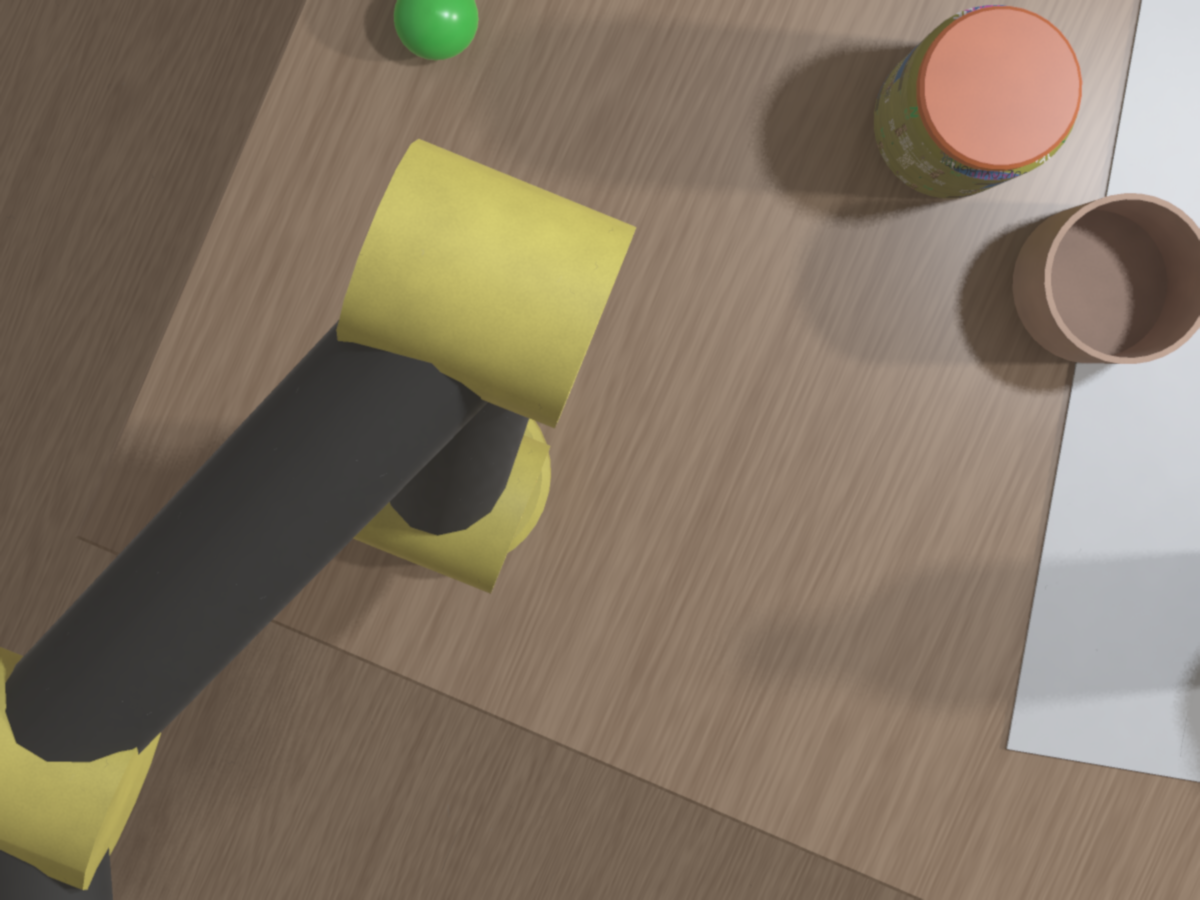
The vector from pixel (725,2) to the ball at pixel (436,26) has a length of 15.4 centimeters.
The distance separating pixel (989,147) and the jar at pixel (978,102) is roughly 2.1 centimeters.
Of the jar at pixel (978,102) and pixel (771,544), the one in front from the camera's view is the jar at pixel (978,102).
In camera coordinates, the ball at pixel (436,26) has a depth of 110.6 centimeters.
